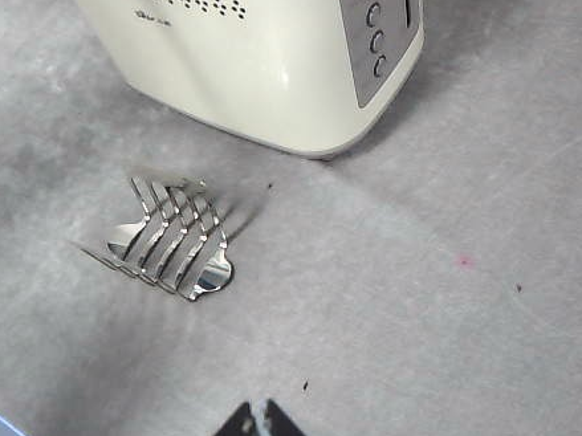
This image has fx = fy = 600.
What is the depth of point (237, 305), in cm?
42.2
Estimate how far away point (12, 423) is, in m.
0.431
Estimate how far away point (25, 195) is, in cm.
52.1
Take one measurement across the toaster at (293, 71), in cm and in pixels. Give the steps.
Real size ≈ 23.1 cm
Opposite edges: (119, 71), (410, 71)
Apparent size = 410 - 119 = 291 px
